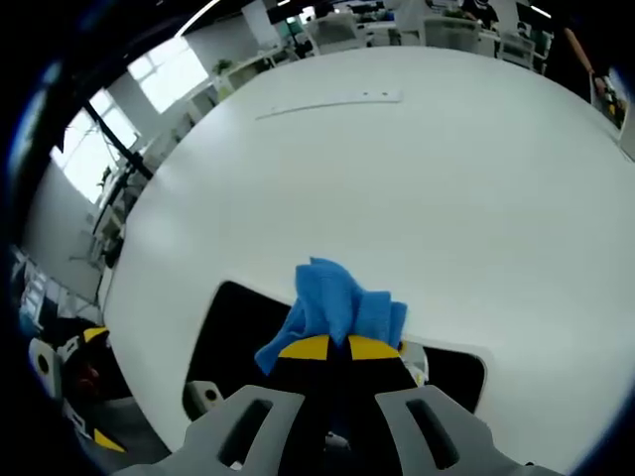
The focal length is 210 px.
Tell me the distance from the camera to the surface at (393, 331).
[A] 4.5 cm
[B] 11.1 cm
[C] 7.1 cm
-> B
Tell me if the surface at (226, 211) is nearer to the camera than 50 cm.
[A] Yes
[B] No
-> A
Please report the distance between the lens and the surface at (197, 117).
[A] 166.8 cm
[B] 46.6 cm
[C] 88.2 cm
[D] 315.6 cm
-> D
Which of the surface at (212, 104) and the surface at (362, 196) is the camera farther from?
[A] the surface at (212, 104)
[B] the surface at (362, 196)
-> A
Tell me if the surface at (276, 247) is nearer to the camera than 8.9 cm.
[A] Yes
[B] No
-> B
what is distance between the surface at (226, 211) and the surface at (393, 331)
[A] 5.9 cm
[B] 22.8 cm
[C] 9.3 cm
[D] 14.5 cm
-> B
